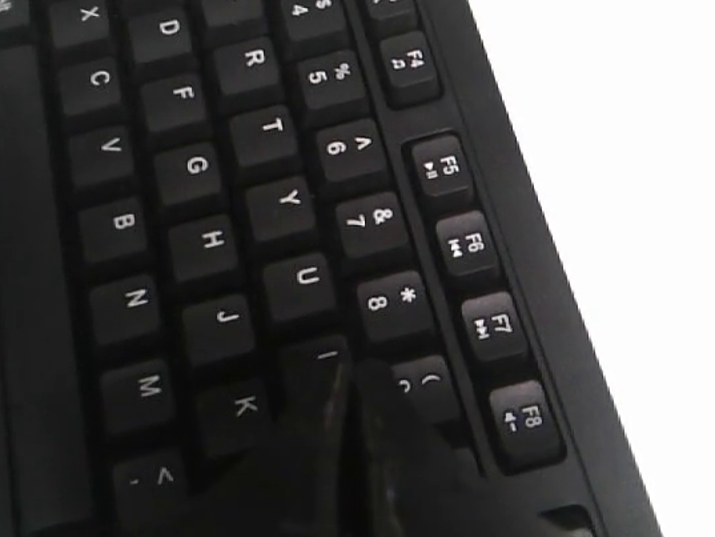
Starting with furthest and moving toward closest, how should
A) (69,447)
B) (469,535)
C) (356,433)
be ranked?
(69,447), (356,433), (469,535)

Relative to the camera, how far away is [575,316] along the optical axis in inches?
5.64

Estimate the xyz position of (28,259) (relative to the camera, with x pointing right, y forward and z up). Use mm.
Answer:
(-74, 148, 2)

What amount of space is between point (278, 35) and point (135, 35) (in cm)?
3.5

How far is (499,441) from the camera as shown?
0.439ft

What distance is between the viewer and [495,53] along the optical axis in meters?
0.18

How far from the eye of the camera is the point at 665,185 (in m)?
0.17

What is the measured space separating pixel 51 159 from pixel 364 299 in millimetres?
81

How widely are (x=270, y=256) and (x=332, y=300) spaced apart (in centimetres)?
1.7

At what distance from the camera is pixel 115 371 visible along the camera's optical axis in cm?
13.9

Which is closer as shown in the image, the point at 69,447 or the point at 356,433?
the point at 356,433

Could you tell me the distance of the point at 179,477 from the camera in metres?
0.13

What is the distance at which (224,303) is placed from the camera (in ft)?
0.47

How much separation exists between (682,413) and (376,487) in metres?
0.11

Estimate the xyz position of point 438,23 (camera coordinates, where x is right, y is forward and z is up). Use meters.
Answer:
(0.020, 0.162, 0.060)

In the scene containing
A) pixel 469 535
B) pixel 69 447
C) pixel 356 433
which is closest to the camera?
pixel 469 535

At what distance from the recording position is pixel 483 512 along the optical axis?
2.69 inches

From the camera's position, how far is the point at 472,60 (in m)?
0.16

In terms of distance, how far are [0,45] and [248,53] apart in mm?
63

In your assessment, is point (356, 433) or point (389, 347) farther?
point (389, 347)

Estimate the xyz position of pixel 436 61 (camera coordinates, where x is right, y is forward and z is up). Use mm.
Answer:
(19, 159, 50)

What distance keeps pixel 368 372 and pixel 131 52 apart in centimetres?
10.4
